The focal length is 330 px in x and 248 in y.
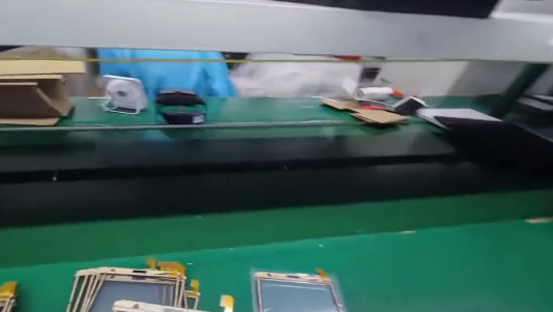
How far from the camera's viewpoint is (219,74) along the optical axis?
58.60 inches

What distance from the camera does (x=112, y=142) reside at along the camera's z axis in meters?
1.035

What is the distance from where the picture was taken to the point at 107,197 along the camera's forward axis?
1.078 metres

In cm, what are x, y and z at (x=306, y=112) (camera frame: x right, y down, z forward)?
(10.5, -22.9, 143.6)

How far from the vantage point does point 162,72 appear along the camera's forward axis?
1.257 m

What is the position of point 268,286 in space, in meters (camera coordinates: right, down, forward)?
(-0.012, 0.267, 0.501)

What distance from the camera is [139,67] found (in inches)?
48.98

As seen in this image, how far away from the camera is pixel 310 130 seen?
1374 millimetres

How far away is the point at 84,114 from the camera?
3.428ft

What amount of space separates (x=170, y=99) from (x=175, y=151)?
25.3 cm

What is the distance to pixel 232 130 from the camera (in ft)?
4.039

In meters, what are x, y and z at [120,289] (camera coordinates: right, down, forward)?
(-0.213, 0.247, 0.402)

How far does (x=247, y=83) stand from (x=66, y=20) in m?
1.925

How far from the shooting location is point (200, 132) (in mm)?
1157
